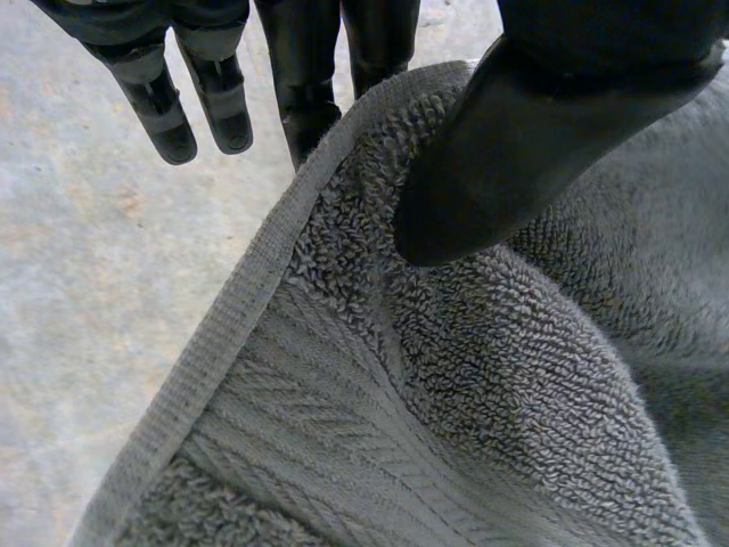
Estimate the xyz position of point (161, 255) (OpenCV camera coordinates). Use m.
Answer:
(-0.292, -0.031, 0.637)

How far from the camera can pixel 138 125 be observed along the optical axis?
24.66 inches

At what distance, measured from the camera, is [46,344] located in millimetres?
589

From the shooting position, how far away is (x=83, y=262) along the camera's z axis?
1.981 ft

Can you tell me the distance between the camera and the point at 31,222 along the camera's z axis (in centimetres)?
58.4

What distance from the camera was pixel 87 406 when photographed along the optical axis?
60.4 centimetres

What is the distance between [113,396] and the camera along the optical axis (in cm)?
61.5

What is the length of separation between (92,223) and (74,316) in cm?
12.8

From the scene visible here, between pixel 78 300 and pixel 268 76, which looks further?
pixel 268 76

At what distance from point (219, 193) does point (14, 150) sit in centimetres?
25.9

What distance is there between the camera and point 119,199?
61.9 centimetres

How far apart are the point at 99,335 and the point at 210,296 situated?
0.503ft

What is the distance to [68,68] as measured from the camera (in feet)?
1.97

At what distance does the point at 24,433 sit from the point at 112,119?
1.434 ft

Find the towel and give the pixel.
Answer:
(456, 399)

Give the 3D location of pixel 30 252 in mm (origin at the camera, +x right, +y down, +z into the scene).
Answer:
(-442, -33, 583)

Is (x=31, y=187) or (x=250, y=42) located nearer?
(x=31, y=187)
